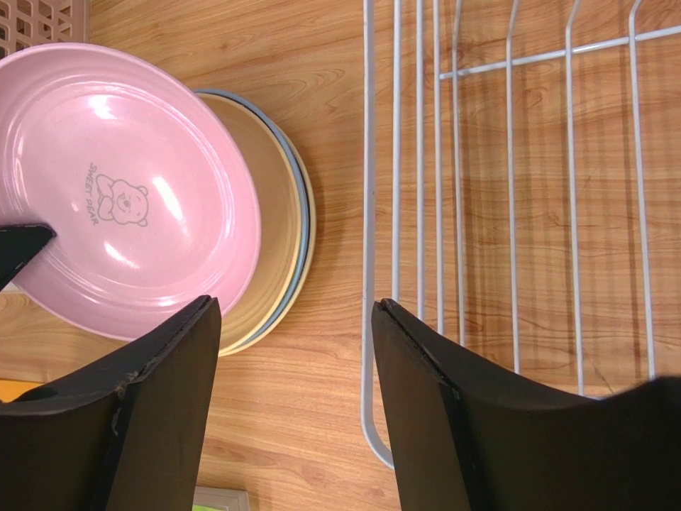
Looking at the surface at 124,473 and the surface at 273,138, what sits nearer the lens is the surface at 124,473.
The camera's distance to the surface at 467,213 is greater than its distance to the surface at 393,399 by 18.6cm.
The surface at 278,237 lies at roughly 33.0cm from the camera.
The depth of the surface at 495,67 is 29.8cm.
